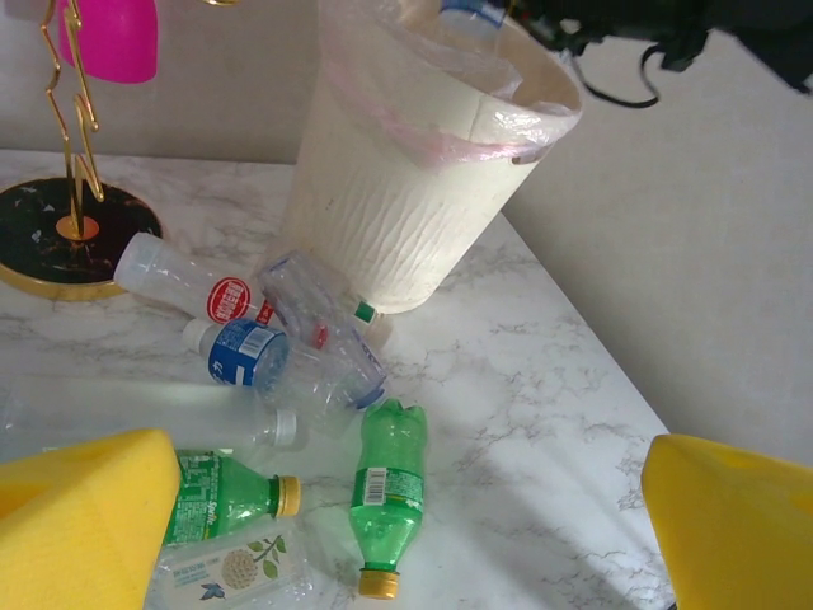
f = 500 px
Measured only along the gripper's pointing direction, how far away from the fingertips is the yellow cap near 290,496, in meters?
0.190 m.
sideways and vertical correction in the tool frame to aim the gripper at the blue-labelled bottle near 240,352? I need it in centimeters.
Left by 14.7 cm, down by 17.5 cm.
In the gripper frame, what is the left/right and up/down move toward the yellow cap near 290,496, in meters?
Left by 0.093 m, down by 0.247 m.
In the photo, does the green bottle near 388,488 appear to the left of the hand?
Yes.
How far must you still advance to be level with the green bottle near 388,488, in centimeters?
21.1 cm.
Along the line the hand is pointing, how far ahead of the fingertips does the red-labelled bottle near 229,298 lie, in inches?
13.3 in.
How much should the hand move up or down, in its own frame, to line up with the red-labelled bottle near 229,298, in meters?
Down by 0.154 m.
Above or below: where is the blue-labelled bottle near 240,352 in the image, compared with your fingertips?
Above.
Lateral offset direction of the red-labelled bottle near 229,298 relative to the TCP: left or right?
Left.
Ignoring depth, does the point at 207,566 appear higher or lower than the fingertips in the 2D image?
Lower.
